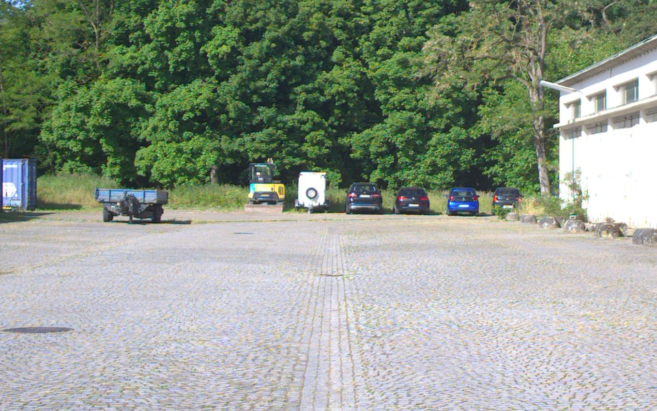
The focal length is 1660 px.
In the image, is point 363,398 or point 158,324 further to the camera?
point 158,324

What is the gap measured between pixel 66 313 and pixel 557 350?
652 cm

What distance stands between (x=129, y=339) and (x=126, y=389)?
154 inches

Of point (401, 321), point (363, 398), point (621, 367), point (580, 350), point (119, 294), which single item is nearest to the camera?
point (363, 398)

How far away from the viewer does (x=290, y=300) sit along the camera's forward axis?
73.0 ft

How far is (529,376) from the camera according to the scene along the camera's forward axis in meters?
13.0

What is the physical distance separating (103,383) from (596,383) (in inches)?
145

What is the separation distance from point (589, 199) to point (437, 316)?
44.8 m

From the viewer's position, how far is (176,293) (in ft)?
74.9

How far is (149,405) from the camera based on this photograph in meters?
11.2

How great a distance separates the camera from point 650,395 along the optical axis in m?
11.7

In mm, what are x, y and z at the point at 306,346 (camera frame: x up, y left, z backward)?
(-1348, 209, -15985)

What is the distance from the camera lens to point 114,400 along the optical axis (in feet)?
37.8

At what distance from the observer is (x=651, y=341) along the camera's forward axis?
15518 millimetres

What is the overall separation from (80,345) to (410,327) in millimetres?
4071

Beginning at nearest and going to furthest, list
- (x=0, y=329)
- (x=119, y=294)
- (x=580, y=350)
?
(x=580, y=350) < (x=0, y=329) < (x=119, y=294)

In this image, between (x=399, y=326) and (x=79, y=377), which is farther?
(x=399, y=326)

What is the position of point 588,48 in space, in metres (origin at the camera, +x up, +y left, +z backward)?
(7.28, -12.14, -77.27)

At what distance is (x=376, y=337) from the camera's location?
1688cm

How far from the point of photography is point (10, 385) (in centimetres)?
1220

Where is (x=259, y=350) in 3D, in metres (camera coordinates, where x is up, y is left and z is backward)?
(-1.31, 0.63, -15.17)

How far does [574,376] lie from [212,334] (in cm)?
482

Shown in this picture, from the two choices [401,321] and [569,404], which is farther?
[401,321]
